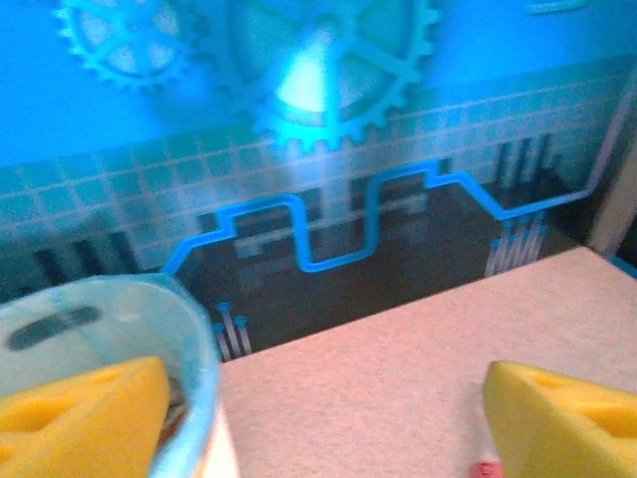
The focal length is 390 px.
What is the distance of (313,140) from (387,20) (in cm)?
16.5

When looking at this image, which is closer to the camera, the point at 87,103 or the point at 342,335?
the point at 87,103

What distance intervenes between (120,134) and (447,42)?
41.1cm

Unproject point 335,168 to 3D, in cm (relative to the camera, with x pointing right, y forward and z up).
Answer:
(2.4, 53.8, 9.6)

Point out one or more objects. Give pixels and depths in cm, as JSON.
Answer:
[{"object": "blue patterned wall", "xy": [299, 119], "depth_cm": 48.2}]

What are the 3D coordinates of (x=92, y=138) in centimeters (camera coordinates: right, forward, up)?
(-24.4, 41.4, 10.7)

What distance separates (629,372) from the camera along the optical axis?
600mm

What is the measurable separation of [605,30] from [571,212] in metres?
0.34

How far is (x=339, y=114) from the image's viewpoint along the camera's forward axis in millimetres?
496

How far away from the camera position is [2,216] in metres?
0.42

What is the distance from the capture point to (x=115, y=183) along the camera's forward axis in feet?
1.47

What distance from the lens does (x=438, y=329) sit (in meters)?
0.69

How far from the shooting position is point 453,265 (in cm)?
73.5

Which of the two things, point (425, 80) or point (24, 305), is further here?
point (425, 80)

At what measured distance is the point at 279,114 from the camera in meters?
0.47

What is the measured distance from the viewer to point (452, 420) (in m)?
0.56

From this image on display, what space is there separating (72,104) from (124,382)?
0.41 meters

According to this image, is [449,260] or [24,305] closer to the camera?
[24,305]
